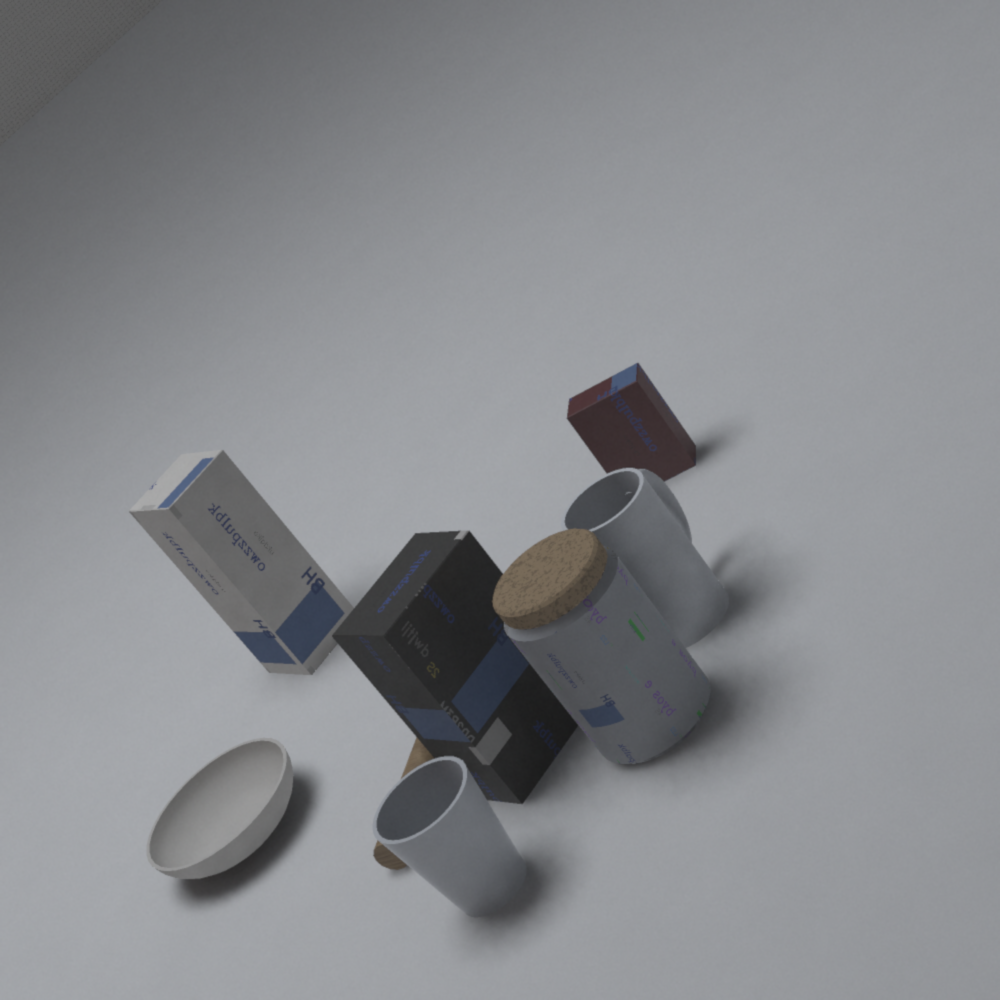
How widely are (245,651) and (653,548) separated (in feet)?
1.858

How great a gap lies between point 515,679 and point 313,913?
8.69 inches

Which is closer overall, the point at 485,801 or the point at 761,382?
the point at 485,801

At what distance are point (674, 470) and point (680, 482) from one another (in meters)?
0.014

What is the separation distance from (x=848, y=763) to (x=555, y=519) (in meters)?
0.502

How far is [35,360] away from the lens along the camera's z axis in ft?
9.978

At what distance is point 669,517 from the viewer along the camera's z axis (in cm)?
132.3

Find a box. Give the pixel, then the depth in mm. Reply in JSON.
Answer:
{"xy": [456, 665], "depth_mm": 1281}

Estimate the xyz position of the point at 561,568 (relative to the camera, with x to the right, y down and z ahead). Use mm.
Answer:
(38, 42, 1224)

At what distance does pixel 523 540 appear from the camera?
1.607 m

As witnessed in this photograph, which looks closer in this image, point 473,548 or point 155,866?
point 473,548

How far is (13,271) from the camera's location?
3.669 meters

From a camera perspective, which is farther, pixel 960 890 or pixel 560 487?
pixel 560 487

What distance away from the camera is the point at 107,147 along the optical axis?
4088 millimetres

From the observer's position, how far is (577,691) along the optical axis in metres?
1.235

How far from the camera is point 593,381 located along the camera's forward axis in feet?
5.795

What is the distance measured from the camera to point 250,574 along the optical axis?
1609 millimetres

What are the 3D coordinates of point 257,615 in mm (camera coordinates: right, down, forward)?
(-198, 94, 1617)
